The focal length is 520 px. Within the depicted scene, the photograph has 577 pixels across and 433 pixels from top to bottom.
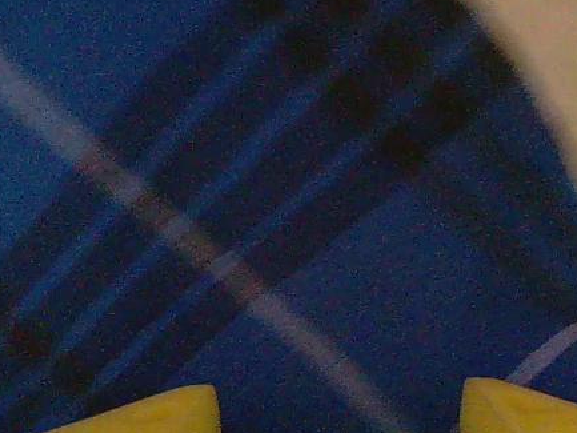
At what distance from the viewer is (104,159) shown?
3.95 inches

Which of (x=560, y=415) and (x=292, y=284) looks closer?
(x=560, y=415)

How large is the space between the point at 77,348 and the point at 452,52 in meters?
0.095

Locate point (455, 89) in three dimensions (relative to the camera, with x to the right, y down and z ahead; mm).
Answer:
(33, -25, 100)

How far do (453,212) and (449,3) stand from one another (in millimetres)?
41

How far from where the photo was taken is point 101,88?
0.098 m

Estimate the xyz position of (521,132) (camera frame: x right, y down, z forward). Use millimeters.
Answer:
(47, -17, 100)

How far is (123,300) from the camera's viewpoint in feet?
0.345

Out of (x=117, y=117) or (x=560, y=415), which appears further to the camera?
(x=117, y=117)

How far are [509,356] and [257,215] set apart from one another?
0.059 m

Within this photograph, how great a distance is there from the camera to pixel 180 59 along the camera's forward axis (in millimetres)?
98

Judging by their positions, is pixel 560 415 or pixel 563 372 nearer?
pixel 560 415

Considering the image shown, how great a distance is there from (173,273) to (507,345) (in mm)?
69

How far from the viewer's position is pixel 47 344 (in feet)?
0.353

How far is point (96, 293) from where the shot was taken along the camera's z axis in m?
0.105

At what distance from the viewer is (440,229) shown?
10.1 cm

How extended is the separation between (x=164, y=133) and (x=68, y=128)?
17mm

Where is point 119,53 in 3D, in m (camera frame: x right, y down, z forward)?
(-0.031, -0.030, 0.097)

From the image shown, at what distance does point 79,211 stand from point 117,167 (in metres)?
0.011

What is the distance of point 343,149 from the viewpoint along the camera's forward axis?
101mm

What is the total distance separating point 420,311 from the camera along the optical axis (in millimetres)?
103
